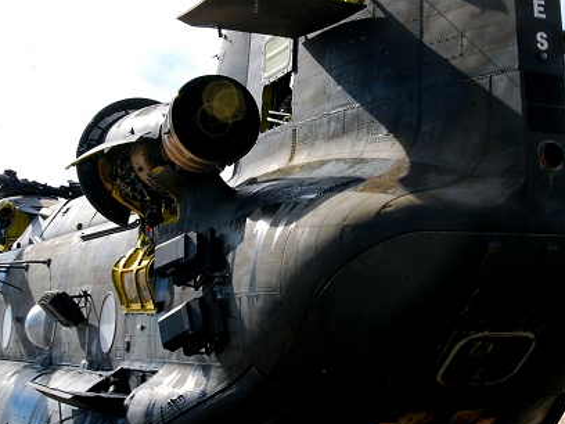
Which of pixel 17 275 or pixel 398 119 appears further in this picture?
pixel 17 275

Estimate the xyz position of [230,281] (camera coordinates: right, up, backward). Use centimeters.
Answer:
(-36, -49, -653)

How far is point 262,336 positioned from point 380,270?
3.26 feet

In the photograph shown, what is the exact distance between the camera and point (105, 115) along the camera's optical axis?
8.58 meters

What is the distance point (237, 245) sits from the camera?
21.6 ft

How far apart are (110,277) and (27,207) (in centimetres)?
561

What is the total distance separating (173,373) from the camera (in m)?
7.12

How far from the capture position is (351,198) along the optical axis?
5874 mm

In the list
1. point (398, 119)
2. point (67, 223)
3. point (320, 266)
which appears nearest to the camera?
point (320, 266)

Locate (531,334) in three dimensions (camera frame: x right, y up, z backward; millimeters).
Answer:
(1654, -817, -6092)

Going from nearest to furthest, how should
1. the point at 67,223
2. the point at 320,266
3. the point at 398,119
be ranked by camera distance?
the point at 320,266 < the point at 398,119 < the point at 67,223

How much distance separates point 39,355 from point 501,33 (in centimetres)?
690

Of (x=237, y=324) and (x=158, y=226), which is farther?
(x=158, y=226)

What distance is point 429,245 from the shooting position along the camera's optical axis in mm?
5580

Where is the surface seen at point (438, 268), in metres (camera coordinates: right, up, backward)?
(0.95, -0.34, -5.59)

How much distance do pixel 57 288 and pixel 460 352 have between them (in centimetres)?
558

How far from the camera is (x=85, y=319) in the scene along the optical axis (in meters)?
9.43

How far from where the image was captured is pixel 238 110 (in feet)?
23.2

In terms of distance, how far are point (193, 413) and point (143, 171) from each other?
2.07 metres

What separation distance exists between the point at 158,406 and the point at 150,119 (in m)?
2.28

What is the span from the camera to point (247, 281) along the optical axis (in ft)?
20.7

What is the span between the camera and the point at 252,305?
6226 millimetres
